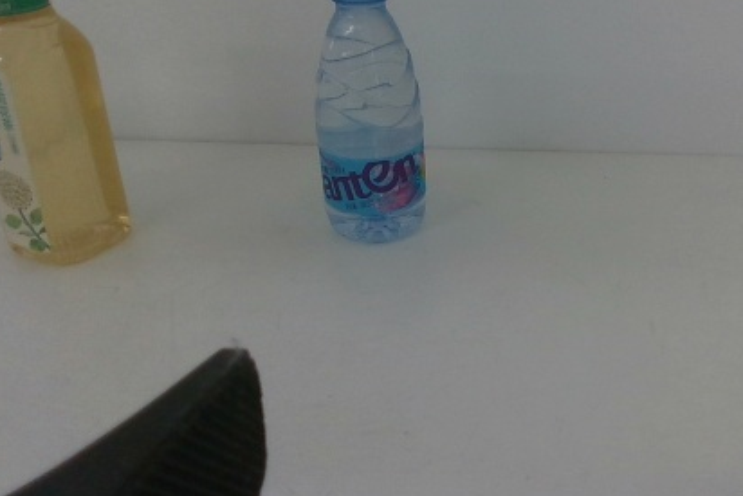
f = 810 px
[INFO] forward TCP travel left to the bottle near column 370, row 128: 14 in
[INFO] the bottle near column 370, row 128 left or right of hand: Left
